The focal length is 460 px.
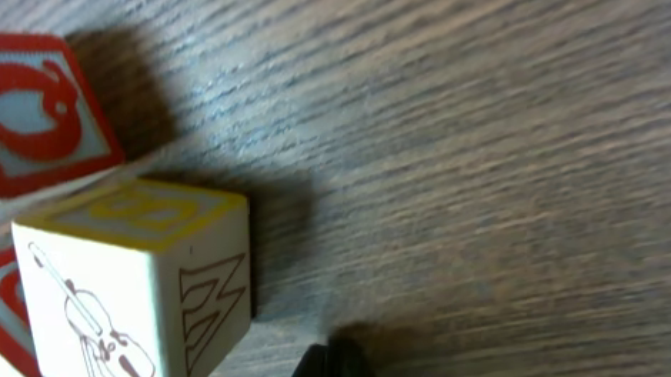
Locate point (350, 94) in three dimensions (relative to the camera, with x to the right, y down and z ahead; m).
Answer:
(0.003, -0.016, 0.080)

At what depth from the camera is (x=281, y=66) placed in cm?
8.3

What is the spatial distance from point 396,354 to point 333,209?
3.2cm

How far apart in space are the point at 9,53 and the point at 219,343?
0.065 metres

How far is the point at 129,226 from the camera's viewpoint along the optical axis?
0.075 meters

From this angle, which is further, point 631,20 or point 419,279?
point 419,279

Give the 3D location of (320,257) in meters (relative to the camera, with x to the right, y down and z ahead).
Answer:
(-0.003, 0.014, 0.091)

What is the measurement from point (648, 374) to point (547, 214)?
0.033m

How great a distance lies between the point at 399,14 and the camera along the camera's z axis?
0.242ft

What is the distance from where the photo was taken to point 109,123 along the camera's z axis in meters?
0.098

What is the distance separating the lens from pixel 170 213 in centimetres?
8.1

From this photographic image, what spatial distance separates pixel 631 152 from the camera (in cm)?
6.8

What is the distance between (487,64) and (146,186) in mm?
67

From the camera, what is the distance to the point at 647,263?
72mm

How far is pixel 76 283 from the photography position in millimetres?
72

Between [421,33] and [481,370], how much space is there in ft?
0.203

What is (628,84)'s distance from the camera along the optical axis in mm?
66

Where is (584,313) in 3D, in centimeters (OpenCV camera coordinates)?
(4.2, 2.1, 7.7)

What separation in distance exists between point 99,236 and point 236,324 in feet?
0.112
